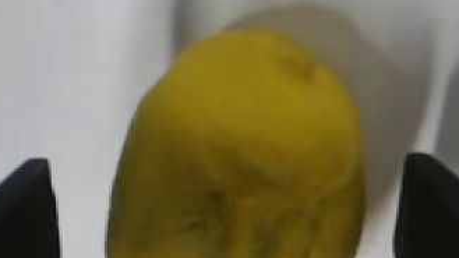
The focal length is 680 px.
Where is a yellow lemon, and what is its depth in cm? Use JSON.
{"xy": [240, 190], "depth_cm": 9.5}
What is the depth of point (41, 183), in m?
0.107
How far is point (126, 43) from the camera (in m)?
0.143
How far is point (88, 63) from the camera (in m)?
0.149
